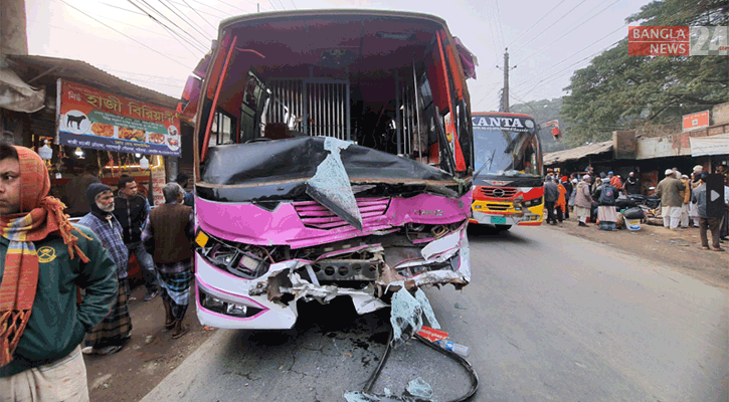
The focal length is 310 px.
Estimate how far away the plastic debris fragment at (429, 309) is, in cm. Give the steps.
Opposite edges: (417, 289), (438, 329)
Actual size ≈ 37.3 cm
Apparent size = sqrt((438 - 417)^2 + (329 - 289)^2) = 45 px
Depth = focal length * actual size / apparent size = 310 * 37.3 / 45 = 257.0 cm
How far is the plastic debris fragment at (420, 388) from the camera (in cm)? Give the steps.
Opposite edges: (407, 382), (432, 395)
Actual size ≈ 18.4 cm
Apparent size = sqrt((432 - 407)^2 + (395 - 382)^2) = 28 px
Depth = focal length * actual size / apparent size = 310 * 18.4 / 28 = 203.7 cm
